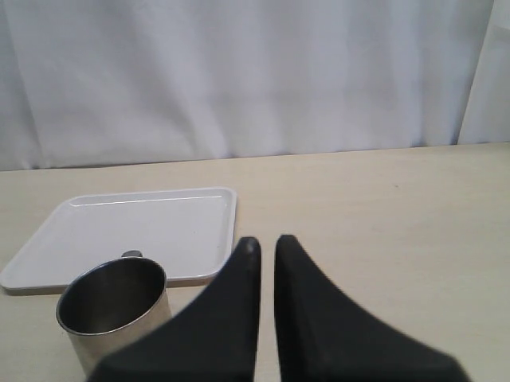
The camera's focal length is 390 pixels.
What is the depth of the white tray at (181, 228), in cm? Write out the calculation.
Real span: about 27.5 cm
Edge pixels: (23, 246), (232, 233)
Span in pixels = sqrt((232 - 23)^2 + (246 - 233)^2) = 209 px
Depth = focal length * real span / span in pixels = 390 * 27.5 / 209 = 51.3 cm
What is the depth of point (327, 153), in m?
0.737
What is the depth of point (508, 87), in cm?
66.5
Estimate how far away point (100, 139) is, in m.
0.726
